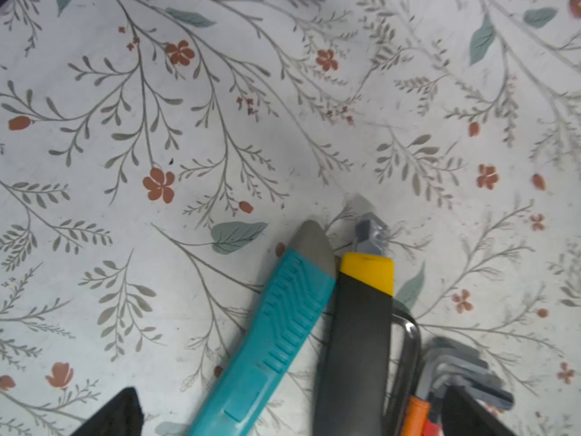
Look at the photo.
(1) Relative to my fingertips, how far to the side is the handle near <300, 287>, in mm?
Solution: Right 7 millimetres
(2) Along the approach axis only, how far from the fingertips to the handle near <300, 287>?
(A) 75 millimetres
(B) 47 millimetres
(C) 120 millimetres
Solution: (A)
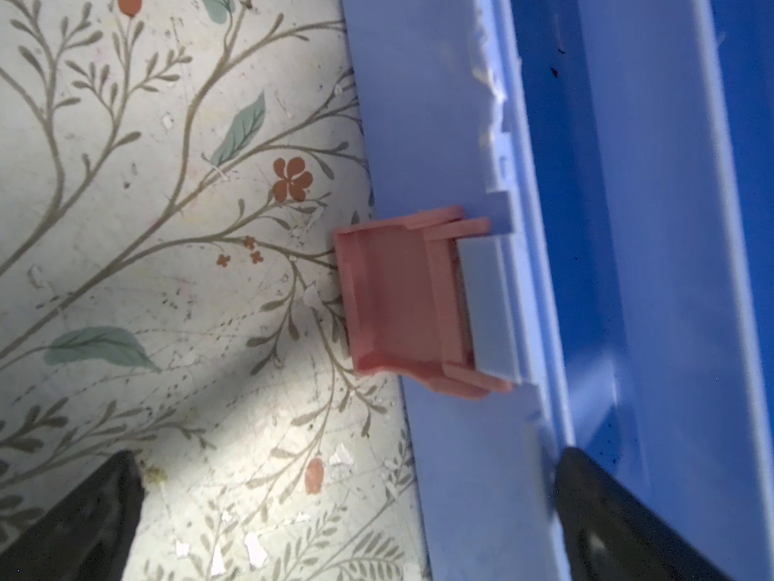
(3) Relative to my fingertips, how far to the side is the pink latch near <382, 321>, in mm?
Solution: Right 13 millimetres
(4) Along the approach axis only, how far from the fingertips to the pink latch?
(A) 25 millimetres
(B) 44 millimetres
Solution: (B)
